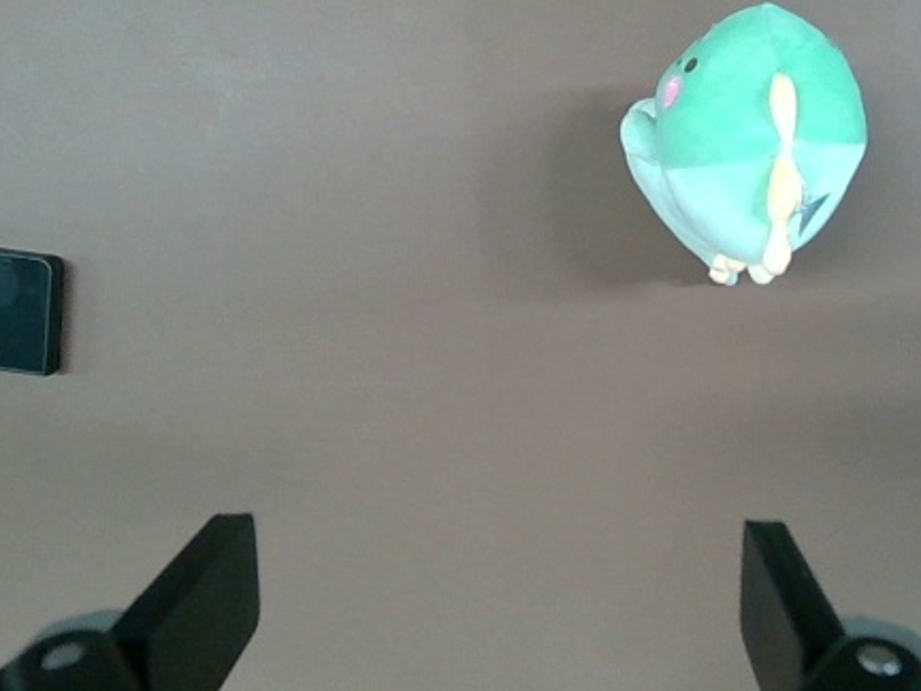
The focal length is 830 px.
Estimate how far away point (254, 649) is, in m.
0.606
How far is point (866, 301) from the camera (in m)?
0.568
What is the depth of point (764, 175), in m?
0.386
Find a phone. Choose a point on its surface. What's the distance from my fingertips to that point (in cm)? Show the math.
Where the fingertips would meet: pixel (507, 540), depth ~ 16.4 cm
Phone: pixel (3, 312), depth ~ 57.1 cm
Ahead = object depth - fingertip depth = 57.1 - 16.4 = 40.7 cm
Right of the fingertips ~ -38.0 cm
Down from the fingertips ~ -0.9 cm
Total distance = sqrt(ahead**2 + right**2 + down**2) = sqrt(40.7**2 + (-38.0)**2 + (-0.9)**2) = 55.7 cm
